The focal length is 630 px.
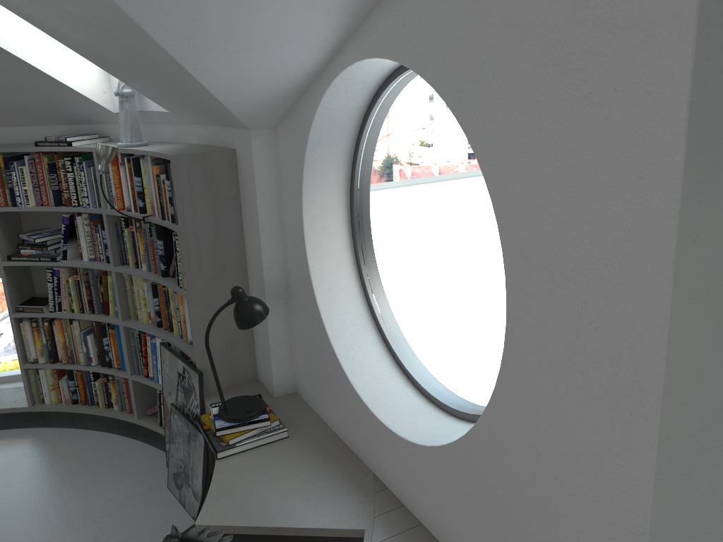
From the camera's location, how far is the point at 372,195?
20.0m

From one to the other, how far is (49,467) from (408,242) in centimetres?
1672

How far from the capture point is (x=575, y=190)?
149 centimetres

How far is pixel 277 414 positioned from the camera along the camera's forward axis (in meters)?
3.32

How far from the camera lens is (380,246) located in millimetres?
20068

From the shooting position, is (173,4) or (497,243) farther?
(497,243)

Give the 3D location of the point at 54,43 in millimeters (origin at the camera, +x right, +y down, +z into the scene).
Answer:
(-1787, -1217, 3645)

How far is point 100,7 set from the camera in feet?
6.27

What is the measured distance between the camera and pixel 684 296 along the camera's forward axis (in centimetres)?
133

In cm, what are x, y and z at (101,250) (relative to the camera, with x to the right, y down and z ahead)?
(-172, -1, 414)

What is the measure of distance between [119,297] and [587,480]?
333 cm

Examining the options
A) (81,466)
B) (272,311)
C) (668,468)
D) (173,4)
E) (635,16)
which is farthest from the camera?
(81,466)

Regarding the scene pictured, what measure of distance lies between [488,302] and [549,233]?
1862cm

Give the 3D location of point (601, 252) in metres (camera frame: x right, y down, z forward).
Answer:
(0.56, 0.00, 1.45)

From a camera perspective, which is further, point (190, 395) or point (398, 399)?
point (190, 395)

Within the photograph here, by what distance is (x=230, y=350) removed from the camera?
3602 millimetres

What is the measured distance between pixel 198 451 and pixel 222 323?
2.36 ft

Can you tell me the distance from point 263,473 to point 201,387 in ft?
2.74

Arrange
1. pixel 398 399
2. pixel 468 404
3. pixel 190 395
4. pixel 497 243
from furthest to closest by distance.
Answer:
pixel 497 243
pixel 468 404
pixel 190 395
pixel 398 399

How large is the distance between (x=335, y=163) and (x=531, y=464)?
1696 mm

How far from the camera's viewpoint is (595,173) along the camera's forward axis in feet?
4.69

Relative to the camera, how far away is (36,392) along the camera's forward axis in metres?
4.60

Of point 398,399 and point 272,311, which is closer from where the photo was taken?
point 398,399
